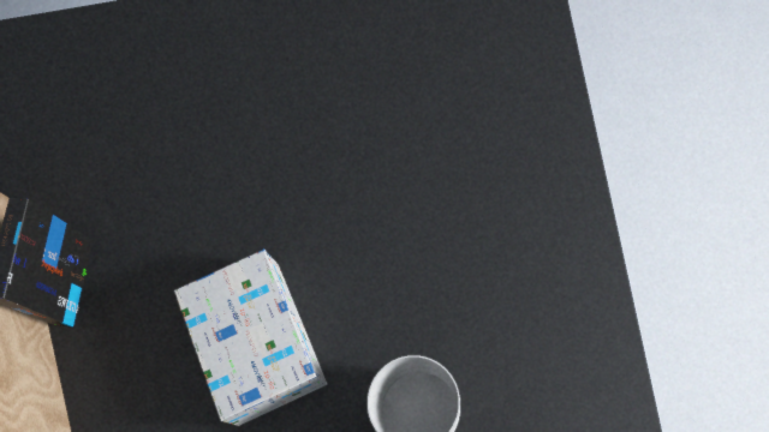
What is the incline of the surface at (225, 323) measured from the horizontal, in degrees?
Approx. 0°.

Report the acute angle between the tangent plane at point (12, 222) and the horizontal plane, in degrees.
Approx. 0°.

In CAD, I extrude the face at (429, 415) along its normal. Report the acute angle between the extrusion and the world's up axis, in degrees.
Approx. 0°.

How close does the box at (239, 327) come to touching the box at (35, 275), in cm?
Approx. 11.3 centimetres.

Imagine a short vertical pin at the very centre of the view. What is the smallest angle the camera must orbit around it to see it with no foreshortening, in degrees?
Approx. 70°.

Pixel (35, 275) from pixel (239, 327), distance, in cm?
Approx. 18.2 centimetres.

